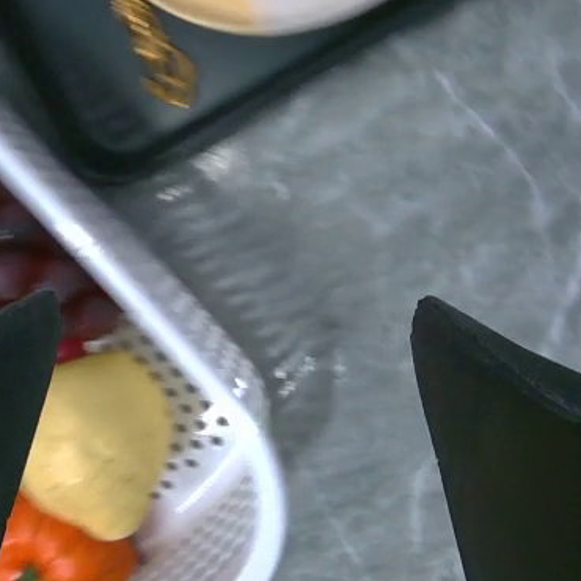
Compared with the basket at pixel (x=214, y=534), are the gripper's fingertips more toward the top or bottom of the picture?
Top.

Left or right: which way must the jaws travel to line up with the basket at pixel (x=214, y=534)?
Left.

